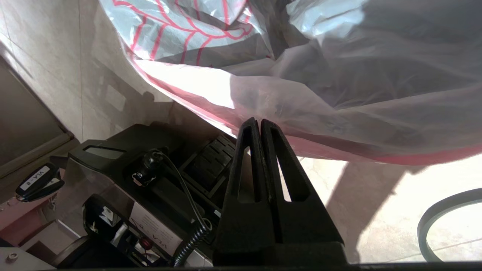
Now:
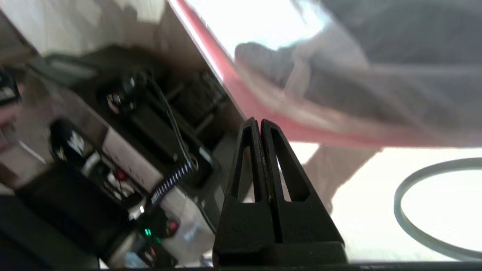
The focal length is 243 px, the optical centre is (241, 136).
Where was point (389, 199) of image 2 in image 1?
[416, 240]
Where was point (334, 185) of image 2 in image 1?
[356, 232]
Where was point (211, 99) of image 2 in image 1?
[221, 163]
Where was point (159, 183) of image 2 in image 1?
[179, 247]
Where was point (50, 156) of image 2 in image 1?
[84, 230]
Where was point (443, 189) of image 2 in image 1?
[468, 224]
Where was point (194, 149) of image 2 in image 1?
[209, 212]
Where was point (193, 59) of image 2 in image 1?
[204, 128]
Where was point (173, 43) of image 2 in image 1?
[185, 117]
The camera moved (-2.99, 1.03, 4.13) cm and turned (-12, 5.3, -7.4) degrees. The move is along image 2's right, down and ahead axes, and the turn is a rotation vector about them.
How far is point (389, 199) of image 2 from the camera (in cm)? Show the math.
In image 1: (416, 240)
Lens distortion: small
With the camera's turn undone = (416, 240) rotated by (12, -5.3, 7.4) degrees = (364, 197)
Disparity in x = 364 - 389 = -25 px
Pixels from centre = 364 - 241 = 123 px
Depth = (focal length * move right - pixels from centre * move ahead) / disparity = (243 * (-2.99) - 123 * 4.13) / (-25) = (-726.57 - 507.99) / (-25) = -1234.56 / (-25) = 49.4 cm
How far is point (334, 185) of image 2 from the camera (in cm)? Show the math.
In image 1: (356, 232)
Lens distortion: small
With the camera's turn undone = (356, 232) rotated by (12, -5.3, 7.4) degrees = (315, 186)
Disparity in x = 315 - 334 = -19 px
Pixels from centre = 315 - 241 = 74 px
Depth = (focal length * move right - pixels from centre * move ahead) / disparity = (243 * (-2.99) - 74 * 4.13) / (-19) = (-726.57 - 305.62) / (-19) = -1032.19 / (-19) = 54.3 cm
